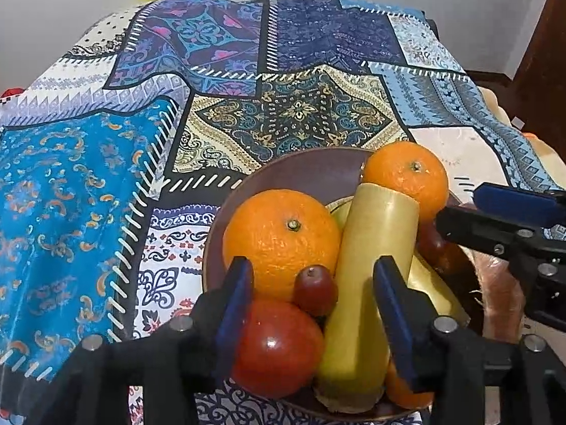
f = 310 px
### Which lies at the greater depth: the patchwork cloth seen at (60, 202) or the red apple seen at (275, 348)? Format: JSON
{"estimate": "patchwork cloth"}

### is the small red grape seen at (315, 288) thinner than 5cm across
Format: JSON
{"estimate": true}

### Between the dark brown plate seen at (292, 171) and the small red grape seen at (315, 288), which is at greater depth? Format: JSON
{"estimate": "dark brown plate"}

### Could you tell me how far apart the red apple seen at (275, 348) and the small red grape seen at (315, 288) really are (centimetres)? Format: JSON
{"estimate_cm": 3.2}

